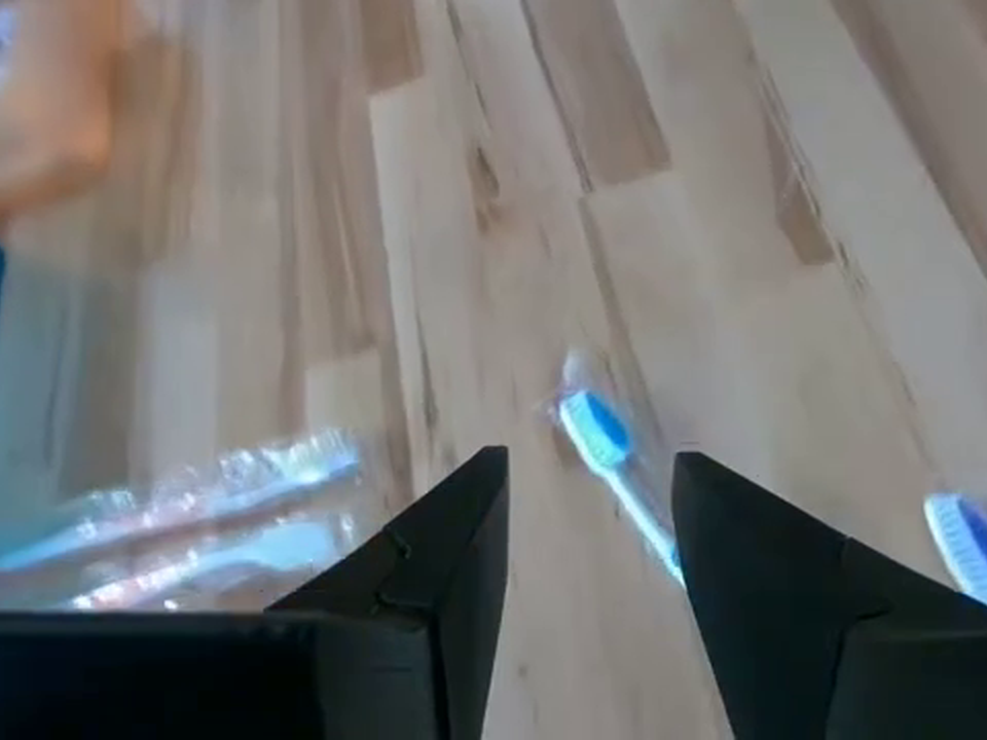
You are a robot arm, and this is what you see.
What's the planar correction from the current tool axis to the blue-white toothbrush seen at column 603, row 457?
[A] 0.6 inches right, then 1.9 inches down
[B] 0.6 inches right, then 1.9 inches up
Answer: A
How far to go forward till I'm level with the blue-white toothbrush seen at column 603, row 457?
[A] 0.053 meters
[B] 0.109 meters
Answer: B
